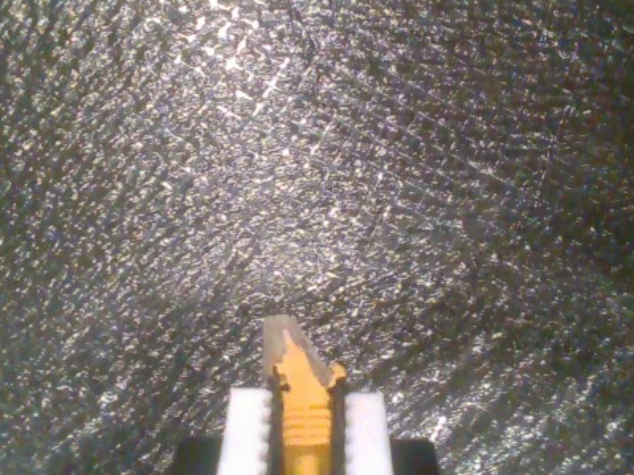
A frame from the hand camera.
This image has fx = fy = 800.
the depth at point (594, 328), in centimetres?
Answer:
Looks like 29.8 cm.
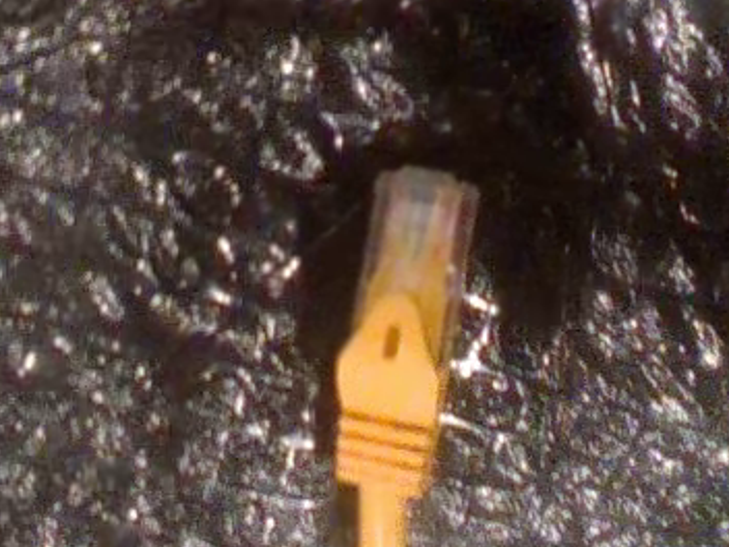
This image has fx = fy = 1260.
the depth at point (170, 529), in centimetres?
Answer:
Looks like 16.4 cm.
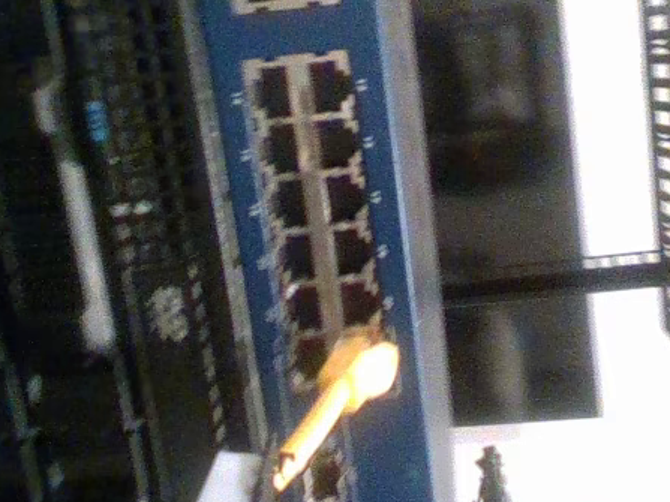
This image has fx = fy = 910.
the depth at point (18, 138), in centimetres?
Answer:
Looks like 22.2 cm.
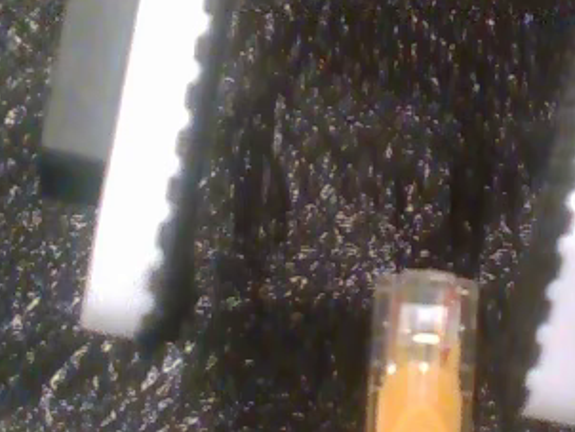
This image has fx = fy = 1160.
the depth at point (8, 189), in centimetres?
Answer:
Looks like 39.0 cm.
